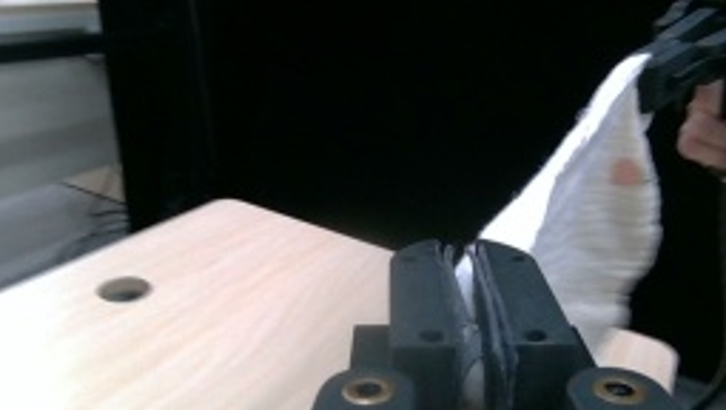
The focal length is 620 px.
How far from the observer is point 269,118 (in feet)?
5.073

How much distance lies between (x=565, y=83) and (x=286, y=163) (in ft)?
2.322

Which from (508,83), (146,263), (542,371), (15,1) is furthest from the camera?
(15,1)

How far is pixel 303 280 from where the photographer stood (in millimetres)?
676

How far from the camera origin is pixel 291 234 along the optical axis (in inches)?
30.36

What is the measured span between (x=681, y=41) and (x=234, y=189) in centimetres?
144.4

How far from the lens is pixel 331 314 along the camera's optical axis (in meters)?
0.622

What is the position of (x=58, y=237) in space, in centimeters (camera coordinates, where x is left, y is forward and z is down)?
(97.8, 204.1, 11.0)

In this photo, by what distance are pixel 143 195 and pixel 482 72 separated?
0.943 m

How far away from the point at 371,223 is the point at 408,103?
1.000ft

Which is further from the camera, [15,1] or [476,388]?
[15,1]

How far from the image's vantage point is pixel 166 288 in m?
0.636

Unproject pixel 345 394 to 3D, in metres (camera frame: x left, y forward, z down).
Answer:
(0.002, 0.072, 0.022)

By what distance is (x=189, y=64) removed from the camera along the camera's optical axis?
152.4 centimetres

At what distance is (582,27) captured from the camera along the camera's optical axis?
1120mm

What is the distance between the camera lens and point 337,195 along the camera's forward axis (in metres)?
1.509

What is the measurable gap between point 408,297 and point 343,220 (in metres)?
1.432

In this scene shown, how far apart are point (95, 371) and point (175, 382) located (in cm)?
6.7

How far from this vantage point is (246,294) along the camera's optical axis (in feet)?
2.106

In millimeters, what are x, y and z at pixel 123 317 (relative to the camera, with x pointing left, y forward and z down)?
(224, 586, 107)

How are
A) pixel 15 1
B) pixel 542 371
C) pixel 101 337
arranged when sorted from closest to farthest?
pixel 542 371
pixel 101 337
pixel 15 1

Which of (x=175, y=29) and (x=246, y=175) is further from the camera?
(x=246, y=175)

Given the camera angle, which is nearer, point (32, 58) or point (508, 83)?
point (508, 83)
